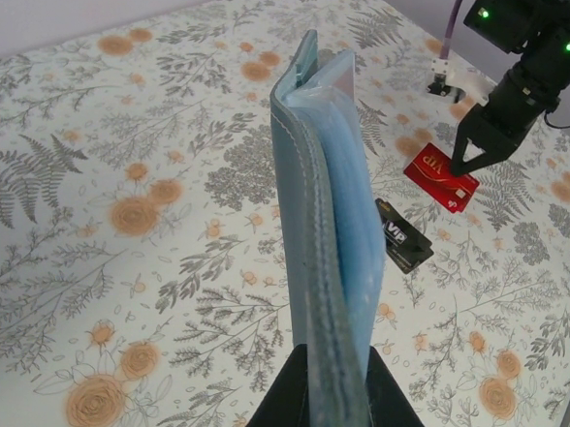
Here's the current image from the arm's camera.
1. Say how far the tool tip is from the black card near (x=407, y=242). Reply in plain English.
It's 16.0 inches.
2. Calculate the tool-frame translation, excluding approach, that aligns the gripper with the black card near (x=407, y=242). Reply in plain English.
Move the gripper 3.4 inches to the right and 6.4 inches down.
